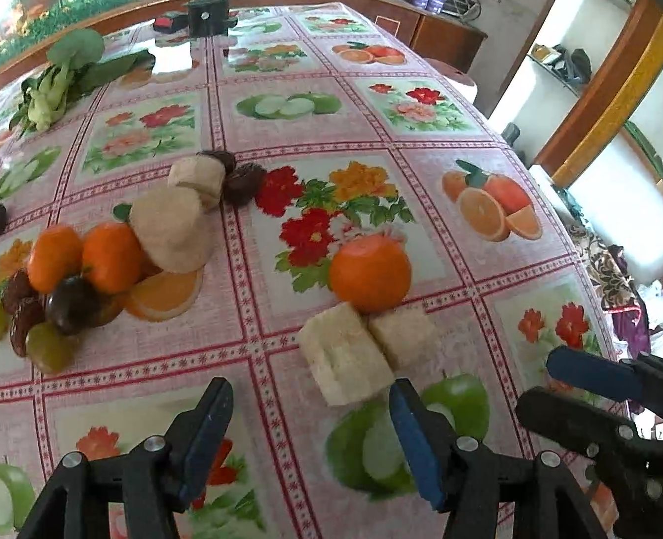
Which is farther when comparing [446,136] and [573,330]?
[446,136]

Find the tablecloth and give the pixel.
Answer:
(414, 488)

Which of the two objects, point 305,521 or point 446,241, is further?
point 446,241

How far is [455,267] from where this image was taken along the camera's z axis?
16.9 centimetres

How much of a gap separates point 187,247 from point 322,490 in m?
0.12

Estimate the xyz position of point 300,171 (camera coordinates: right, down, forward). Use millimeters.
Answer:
(-19, -62, 185)

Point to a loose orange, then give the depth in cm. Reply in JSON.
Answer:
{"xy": [370, 273], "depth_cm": 12.8}

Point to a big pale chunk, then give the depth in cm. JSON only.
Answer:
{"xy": [171, 229], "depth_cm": 11.9}

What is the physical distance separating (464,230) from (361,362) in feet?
0.40

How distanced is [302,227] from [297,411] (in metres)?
0.09

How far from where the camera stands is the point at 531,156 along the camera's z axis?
40.16 inches

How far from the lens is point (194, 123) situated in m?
0.20

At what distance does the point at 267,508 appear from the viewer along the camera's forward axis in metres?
0.09

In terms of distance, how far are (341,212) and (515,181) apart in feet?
0.55

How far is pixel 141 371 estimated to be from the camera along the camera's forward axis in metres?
0.11

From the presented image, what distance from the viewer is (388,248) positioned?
0.437 ft

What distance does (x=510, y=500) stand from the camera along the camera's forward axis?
2.25 inches

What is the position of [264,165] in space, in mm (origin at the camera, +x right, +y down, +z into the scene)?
(-41, -66, 182)

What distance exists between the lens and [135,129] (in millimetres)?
186
